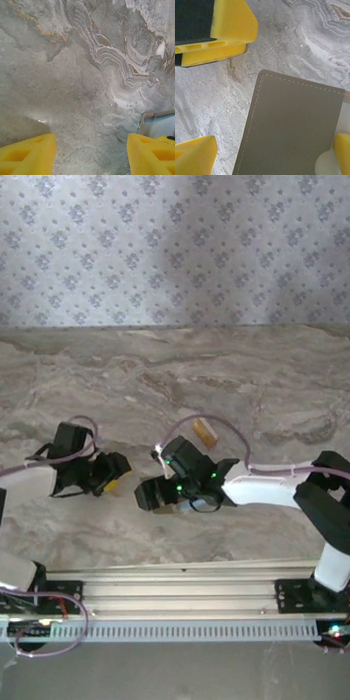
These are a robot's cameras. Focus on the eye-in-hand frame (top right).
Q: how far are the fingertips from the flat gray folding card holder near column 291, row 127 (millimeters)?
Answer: 14 mm
